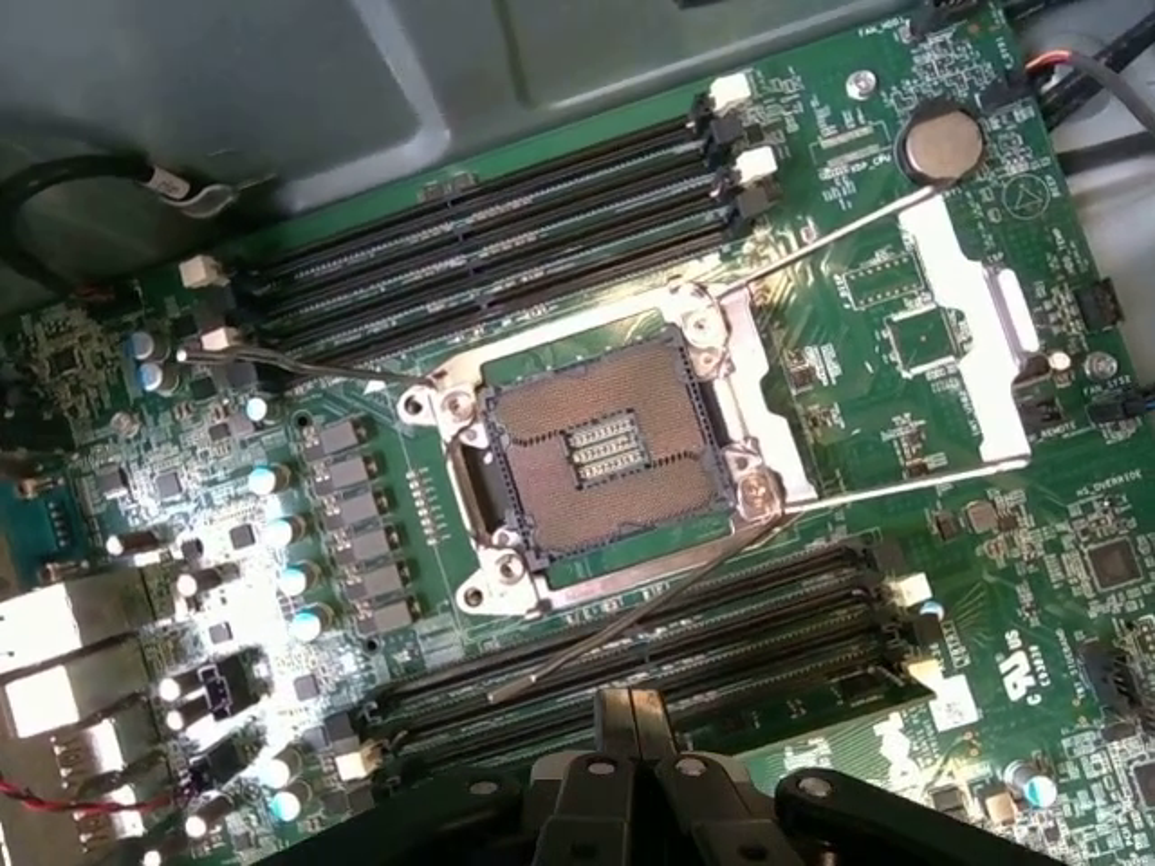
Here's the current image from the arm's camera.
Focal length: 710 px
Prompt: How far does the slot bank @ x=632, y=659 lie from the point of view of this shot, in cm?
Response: 19.2 cm

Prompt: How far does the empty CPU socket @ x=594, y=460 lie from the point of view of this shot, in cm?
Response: 19.7 cm

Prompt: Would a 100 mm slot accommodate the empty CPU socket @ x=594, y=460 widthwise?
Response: yes

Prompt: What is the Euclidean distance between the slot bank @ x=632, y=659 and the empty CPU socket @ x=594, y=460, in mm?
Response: 55 mm

